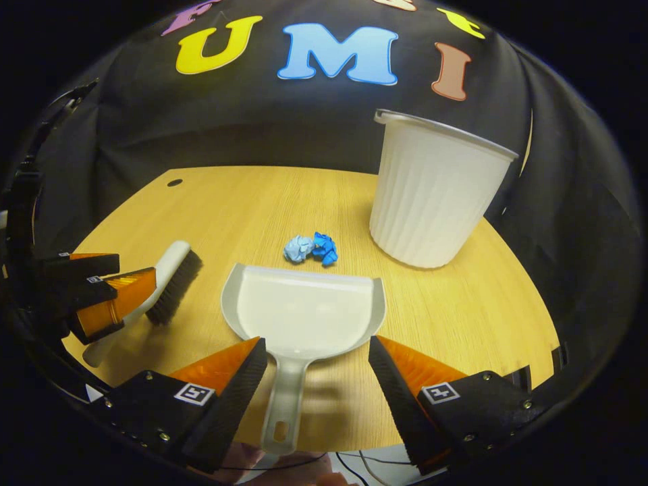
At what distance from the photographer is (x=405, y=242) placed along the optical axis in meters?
0.33

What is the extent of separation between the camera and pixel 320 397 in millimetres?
181

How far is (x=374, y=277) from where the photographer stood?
0.33m

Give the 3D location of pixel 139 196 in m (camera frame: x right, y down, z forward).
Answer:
(-0.616, -0.186, 0.509)

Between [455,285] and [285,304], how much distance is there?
288 mm

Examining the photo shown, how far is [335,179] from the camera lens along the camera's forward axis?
0.61 meters

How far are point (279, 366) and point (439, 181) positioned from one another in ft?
1.01

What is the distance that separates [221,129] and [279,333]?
675 millimetres

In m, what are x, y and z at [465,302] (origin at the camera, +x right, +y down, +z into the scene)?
(0.240, 0.112, 0.295)

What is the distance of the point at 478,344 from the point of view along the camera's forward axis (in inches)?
9.07

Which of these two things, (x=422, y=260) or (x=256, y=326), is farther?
(x=422, y=260)

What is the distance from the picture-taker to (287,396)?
0.16 metres

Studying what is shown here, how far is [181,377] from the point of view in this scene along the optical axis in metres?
0.07

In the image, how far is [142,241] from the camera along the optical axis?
346mm

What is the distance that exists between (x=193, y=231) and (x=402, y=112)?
2.127 ft

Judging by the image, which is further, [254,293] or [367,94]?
[367,94]
